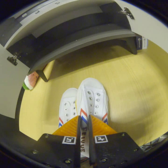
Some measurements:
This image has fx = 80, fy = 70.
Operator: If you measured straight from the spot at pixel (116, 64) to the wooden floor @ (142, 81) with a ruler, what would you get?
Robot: 12.5 centimetres.
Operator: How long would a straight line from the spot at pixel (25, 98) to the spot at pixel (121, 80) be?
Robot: 55.1 centimetres.
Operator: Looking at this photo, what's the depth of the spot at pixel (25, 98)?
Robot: 38.1 centimetres.
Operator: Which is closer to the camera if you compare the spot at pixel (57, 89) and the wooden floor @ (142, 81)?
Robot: The wooden floor @ (142, 81).
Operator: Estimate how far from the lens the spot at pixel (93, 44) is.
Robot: 41.2 centimetres.
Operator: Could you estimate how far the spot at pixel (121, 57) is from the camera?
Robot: 27.8 centimetres.
